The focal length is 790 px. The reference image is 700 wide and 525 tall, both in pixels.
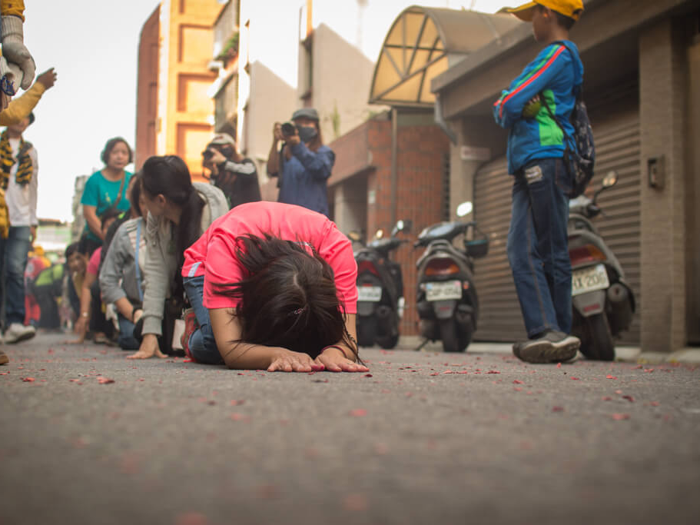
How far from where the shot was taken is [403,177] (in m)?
13.7

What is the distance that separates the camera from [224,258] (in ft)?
10.9

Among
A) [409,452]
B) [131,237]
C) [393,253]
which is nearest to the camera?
[409,452]

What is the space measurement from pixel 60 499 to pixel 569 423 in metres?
1.18

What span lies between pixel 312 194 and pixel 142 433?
18.0 feet

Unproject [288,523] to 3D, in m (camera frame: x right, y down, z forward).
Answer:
(-0.08, 0.34, 1.04)

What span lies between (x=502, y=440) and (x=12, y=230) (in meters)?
7.33

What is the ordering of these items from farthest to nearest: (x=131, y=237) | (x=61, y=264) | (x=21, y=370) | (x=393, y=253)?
(x=61, y=264) > (x=393, y=253) > (x=131, y=237) > (x=21, y=370)

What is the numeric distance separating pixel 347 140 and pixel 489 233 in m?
5.51

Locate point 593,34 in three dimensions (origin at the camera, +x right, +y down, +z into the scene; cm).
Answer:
(237, -222, 775)

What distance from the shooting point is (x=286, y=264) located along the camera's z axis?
10.6 feet

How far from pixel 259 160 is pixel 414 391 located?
74.0 feet

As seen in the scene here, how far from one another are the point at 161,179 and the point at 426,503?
150 inches

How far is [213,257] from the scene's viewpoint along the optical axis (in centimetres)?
335

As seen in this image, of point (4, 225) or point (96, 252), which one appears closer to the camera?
point (4, 225)

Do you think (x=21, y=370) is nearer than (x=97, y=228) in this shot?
Yes

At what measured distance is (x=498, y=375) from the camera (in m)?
3.49

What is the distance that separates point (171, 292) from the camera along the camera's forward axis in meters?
5.09

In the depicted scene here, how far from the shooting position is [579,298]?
570 cm

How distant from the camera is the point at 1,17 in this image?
3850mm

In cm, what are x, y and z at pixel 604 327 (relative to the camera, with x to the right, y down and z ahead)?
(181, 46, 568)

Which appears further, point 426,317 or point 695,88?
point 426,317

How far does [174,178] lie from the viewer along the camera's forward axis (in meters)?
4.66
